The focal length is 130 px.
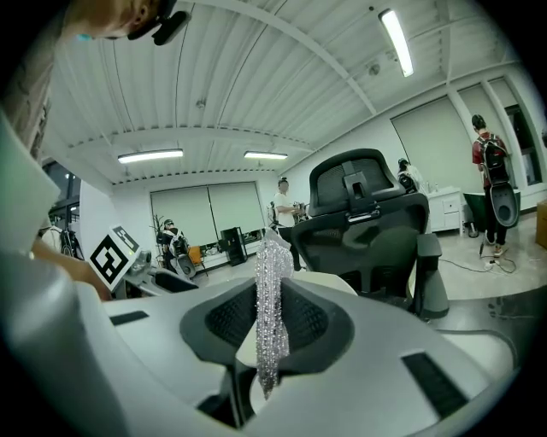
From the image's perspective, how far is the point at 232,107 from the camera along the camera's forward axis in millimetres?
1649

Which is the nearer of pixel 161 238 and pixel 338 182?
pixel 338 182

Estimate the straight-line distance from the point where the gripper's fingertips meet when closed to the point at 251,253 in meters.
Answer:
4.214

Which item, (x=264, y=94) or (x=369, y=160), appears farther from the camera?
(x=264, y=94)

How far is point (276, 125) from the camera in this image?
238.1 cm

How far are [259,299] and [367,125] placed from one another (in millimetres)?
3758

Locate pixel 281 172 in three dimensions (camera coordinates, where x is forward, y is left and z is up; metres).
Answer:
(4.791, -0.416, 1.598)

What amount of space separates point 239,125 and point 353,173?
8.281ft

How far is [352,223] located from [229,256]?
12.394 ft

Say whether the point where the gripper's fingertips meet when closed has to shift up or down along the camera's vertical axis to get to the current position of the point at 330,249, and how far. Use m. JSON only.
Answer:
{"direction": "down", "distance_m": 0.075}

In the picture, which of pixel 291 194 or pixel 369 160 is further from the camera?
pixel 291 194

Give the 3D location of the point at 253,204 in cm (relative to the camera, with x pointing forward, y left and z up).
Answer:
(464.8, 62.9, 37.0)

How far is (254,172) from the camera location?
459.8cm

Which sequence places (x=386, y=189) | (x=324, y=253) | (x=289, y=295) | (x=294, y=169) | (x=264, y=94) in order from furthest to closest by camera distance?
(x=294, y=169)
(x=264, y=94)
(x=324, y=253)
(x=386, y=189)
(x=289, y=295)

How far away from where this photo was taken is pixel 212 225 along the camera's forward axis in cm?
385.8

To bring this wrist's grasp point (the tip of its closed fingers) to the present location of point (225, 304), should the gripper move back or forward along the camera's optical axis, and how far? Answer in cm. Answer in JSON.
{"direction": "back", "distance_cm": 4.5}

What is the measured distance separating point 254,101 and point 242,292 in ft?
7.966

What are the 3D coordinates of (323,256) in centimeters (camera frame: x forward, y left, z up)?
(46.1, -20.1, -16.0)

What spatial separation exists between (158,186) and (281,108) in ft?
12.153

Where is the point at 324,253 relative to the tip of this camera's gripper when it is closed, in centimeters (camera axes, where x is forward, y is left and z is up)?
(34.7, -20.8, -9.2)

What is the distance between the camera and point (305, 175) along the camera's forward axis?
4053 mm

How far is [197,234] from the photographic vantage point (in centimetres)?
359.5

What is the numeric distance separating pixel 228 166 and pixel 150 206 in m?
2.576

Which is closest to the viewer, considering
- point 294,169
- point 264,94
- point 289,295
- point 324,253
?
point 289,295

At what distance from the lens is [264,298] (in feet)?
0.284

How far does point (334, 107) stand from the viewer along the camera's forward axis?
198.1cm

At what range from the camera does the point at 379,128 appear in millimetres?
2026
